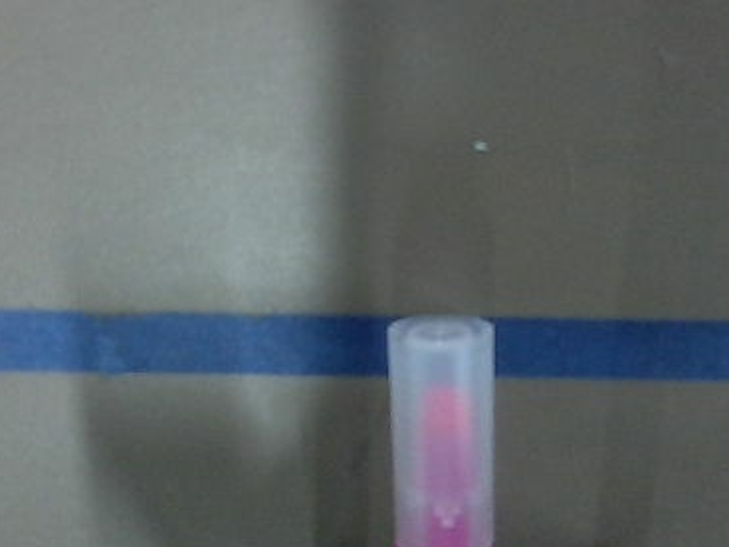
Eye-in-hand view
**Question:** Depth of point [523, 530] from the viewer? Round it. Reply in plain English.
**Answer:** Around 15 centimetres.

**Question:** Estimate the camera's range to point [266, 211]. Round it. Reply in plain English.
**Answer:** That's 14 centimetres.

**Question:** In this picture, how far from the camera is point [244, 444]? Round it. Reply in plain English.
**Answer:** Point [244, 444] sits about 15 centimetres away.

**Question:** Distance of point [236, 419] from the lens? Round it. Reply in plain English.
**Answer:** 15 centimetres from the camera.

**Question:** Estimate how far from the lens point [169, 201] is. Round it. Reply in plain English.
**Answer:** Roughly 14 centimetres from the viewpoint.

